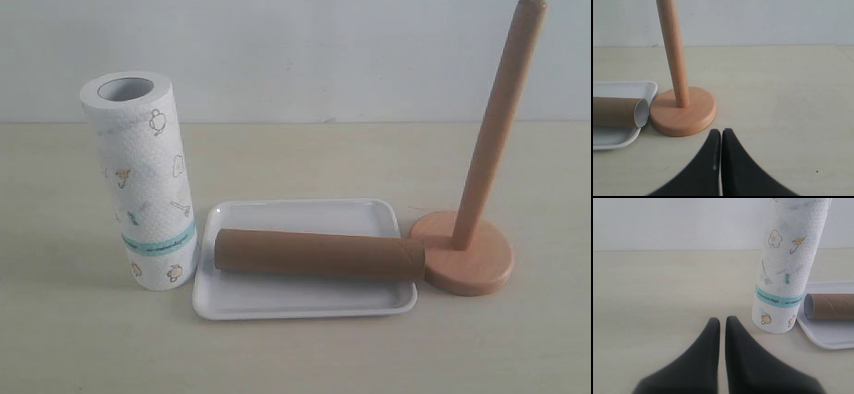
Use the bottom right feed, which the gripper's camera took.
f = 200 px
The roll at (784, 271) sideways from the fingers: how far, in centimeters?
9.1 cm right
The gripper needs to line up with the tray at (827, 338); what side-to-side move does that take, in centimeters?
18.1 cm right
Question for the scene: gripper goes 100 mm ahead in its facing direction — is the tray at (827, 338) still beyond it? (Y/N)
Y
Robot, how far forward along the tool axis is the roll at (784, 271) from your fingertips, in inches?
7.4 in
